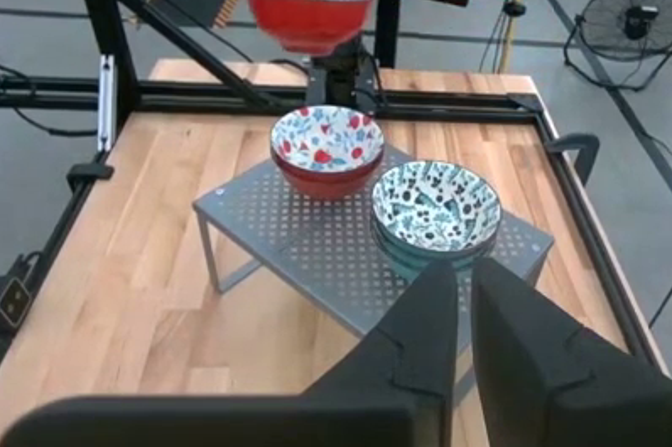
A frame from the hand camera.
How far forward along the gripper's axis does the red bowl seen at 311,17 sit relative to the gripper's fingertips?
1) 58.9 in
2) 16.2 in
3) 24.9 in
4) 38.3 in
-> 2
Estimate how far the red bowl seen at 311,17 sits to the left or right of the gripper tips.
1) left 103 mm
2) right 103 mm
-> 1
